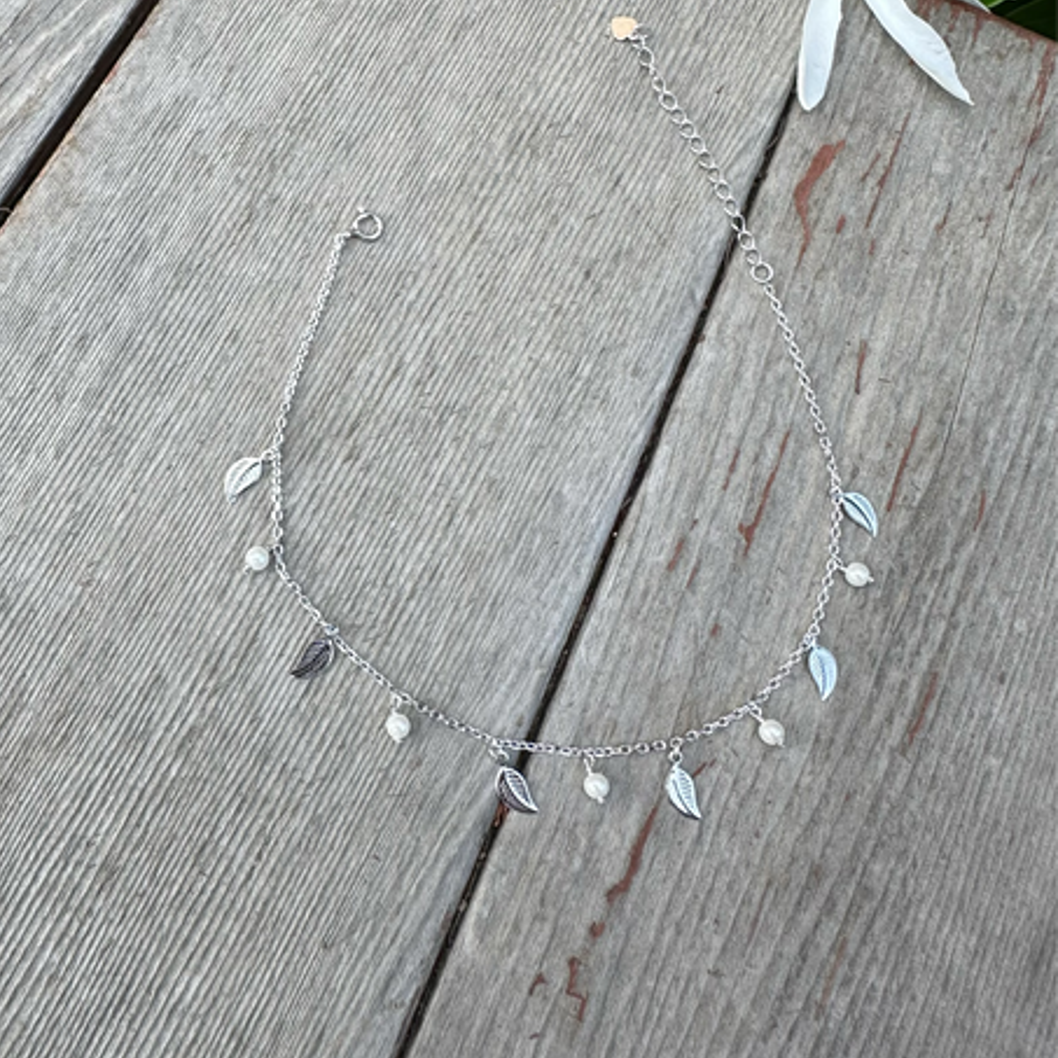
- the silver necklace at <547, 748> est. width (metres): 0.12
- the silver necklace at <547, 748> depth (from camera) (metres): 0.33
